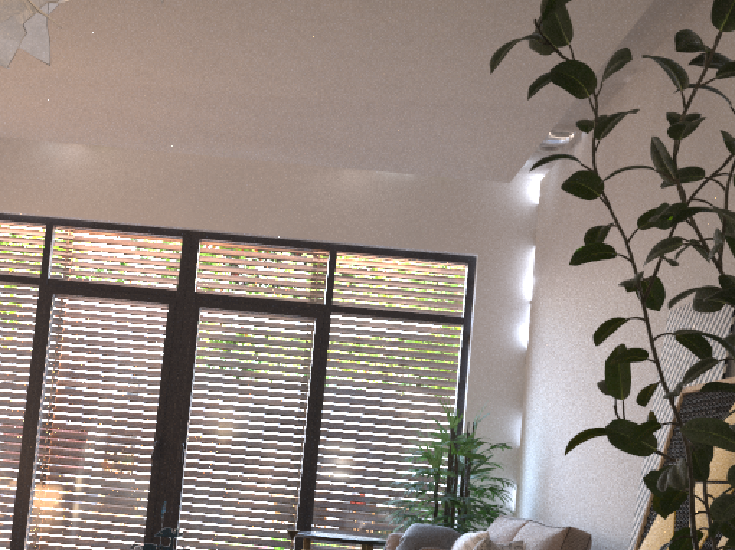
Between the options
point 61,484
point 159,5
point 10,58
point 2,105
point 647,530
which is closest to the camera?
point 10,58

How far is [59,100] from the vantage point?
28.3ft

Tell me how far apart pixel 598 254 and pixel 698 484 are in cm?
121

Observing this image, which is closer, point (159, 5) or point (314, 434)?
point (159, 5)

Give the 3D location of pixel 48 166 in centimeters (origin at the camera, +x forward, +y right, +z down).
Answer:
(1008, -254, -87)

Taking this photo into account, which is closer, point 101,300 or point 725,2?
point 725,2

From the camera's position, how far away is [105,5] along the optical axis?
6.77 meters

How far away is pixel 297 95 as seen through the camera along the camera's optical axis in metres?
8.12

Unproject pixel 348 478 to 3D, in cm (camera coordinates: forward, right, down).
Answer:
(1003, -15, 161)

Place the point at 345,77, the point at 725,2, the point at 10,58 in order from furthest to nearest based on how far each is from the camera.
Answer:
the point at 345,77
the point at 725,2
the point at 10,58

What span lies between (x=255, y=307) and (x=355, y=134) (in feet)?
6.20

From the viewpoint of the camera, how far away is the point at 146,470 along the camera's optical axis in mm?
9933

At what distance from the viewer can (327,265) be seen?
10284 mm

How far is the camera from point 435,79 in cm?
762

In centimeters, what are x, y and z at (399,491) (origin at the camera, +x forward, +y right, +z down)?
(1004, 25, 171)

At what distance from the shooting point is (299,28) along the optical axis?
22.7 ft

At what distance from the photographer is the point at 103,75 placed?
26.2 feet

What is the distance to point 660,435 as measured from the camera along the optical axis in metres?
6.09

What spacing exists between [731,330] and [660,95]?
199cm

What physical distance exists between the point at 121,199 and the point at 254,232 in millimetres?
1088

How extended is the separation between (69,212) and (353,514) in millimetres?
3288

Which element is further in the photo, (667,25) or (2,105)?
(2,105)

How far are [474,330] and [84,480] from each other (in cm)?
330
